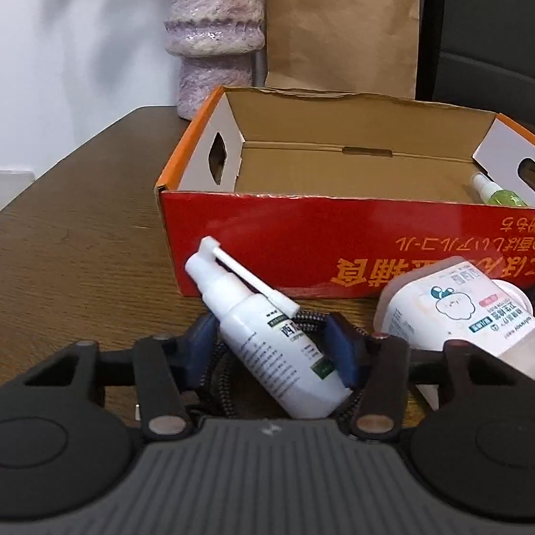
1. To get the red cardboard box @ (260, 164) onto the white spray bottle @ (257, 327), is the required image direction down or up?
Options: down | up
down
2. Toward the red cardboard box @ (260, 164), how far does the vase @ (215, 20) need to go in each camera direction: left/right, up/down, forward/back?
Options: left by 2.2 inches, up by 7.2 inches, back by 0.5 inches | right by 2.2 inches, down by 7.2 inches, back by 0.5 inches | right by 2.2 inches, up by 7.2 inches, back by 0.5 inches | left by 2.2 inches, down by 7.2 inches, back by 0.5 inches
right by 2.2 inches, down by 7.2 inches, back by 0.5 inches
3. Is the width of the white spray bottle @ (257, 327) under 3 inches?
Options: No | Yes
Yes
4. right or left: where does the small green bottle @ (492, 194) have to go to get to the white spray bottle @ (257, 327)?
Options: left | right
left
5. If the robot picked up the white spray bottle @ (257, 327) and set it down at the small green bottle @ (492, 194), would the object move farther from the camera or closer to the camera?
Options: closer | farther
farther
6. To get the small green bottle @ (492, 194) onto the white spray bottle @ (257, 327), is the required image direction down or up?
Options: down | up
down
